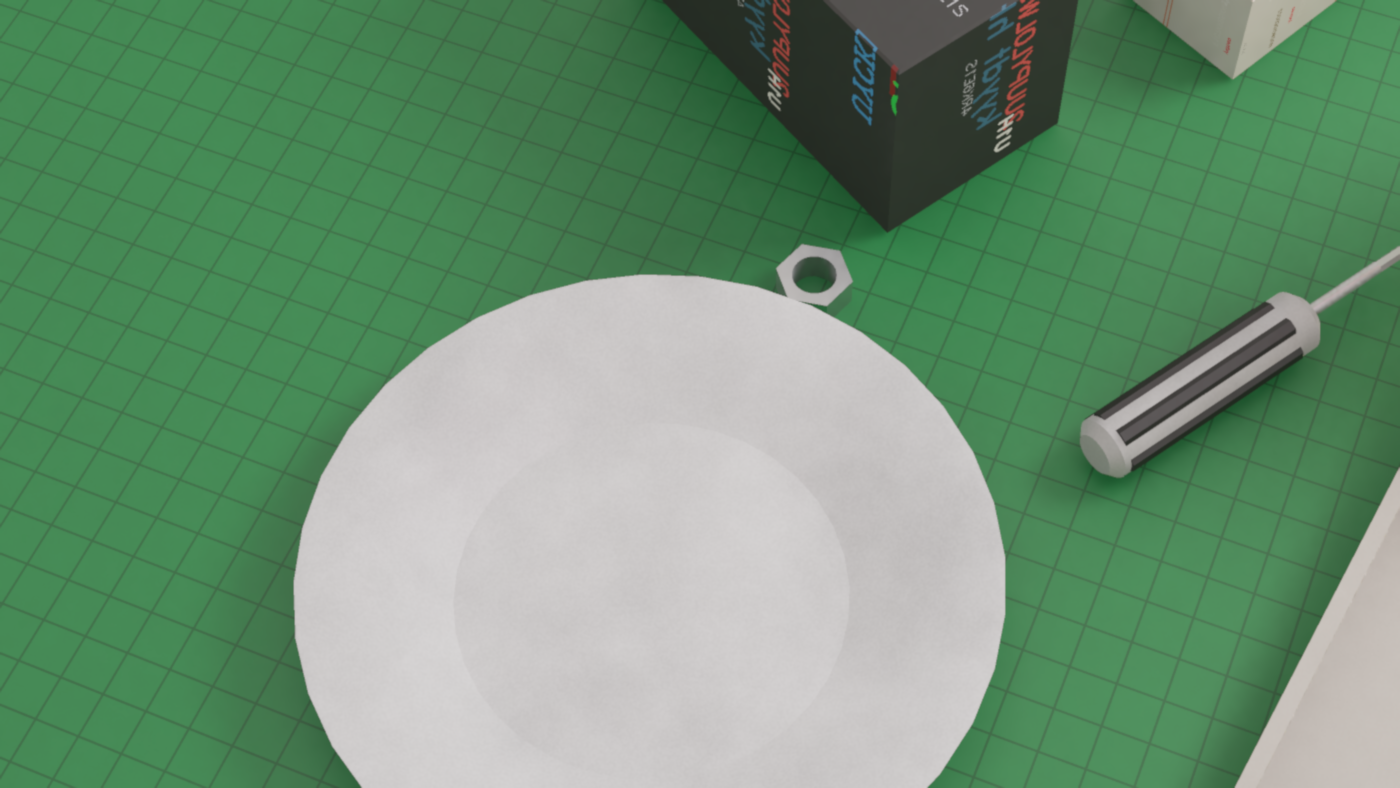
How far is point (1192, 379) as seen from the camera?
66.4cm

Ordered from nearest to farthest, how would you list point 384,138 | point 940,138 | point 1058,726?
point 1058,726
point 940,138
point 384,138

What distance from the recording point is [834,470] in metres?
0.67

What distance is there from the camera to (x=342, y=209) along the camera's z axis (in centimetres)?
72.4

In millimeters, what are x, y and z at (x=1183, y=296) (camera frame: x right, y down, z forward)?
(139, -28, 701)

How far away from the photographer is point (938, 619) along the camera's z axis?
25.01 inches

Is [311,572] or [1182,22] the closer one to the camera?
[311,572]

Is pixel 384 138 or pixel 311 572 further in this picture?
pixel 384 138

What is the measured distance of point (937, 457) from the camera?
0.66 metres

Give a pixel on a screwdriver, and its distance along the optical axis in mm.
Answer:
[1210,377], 664 mm

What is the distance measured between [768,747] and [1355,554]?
0.16 metres

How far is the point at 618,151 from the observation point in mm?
733

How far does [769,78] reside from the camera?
2.377 ft

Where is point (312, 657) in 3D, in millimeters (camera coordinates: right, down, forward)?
(-100, 68, 629)

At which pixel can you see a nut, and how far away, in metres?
(818,267), 0.704 metres

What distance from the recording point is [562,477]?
67.0 centimetres

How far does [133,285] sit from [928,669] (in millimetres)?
260

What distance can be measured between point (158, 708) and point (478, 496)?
10.2cm

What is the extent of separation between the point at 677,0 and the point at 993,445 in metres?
0.18
